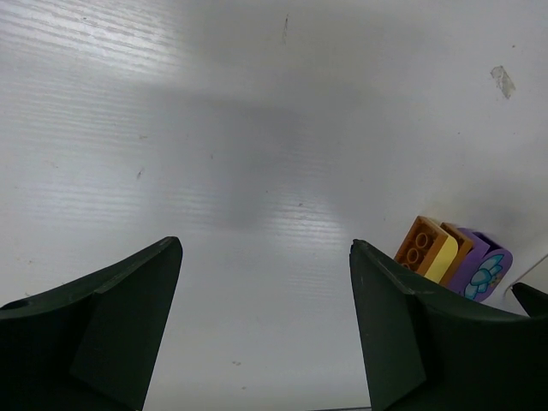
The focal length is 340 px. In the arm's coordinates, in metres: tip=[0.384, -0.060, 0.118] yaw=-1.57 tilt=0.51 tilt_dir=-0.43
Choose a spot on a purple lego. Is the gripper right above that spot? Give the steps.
Purple lego: pixel (488, 261)
Going straight down, the gripper lands at: (233, 172)
Error right in the image: about 0.218 m
Error up in the image: about -0.086 m
Image right, in the arm's axes = (cos(yaw), sin(yaw)) = (cos(-1.57), sin(-1.57)) = (0.001, -1.000)
Image up, in the arm's axes = (-sin(yaw), cos(yaw)) = (1.000, 0.001)
Move = error right * image right + error up * image up = 0.218 * (0.001, -1.000) + (-0.086) * (1.000, 0.001) = (-0.086, -0.218) m
Target = tip + move = (0.384, -0.060) + (-0.086, -0.218) = (0.298, -0.278) m
Distance to move = sqrt((-0.086)^2 + (-0.218)^2) = 0.234 m
Lined up (within 0.02 m)? 0.234 >= 0.02, so no
